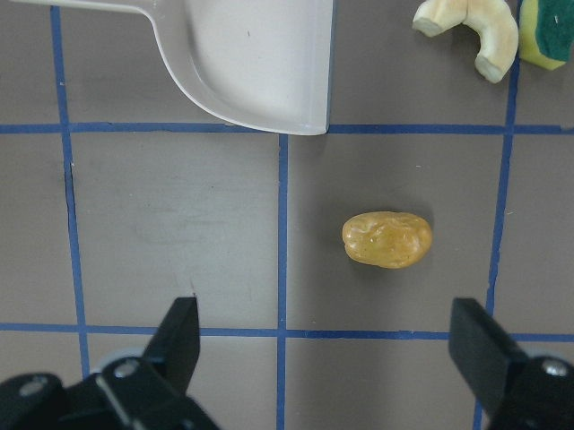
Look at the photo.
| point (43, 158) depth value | 18 inches |
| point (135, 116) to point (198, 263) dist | 7 inches |
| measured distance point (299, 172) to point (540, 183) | 11 inches |
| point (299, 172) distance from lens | 18 inches |
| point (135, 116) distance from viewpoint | 18 inches |
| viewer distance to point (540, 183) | 18 inches |
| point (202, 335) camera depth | 19 inches |
